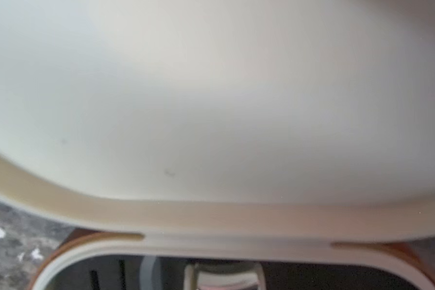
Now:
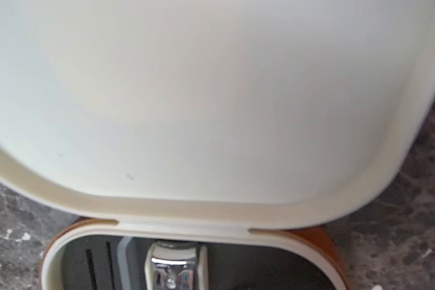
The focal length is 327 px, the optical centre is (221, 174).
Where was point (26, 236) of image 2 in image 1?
[0, 232]
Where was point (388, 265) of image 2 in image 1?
out of view
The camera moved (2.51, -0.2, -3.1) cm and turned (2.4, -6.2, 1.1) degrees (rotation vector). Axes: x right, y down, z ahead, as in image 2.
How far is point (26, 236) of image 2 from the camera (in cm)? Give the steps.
Match in image 1: (0, 232)
Lens distortion: small, but non-square pixels can throw off triangulation
Depth: about 13.5 cm
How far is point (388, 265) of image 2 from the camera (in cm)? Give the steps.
Match in image 1: out of view, so can't triangulate
Depth: about 11.6 cm
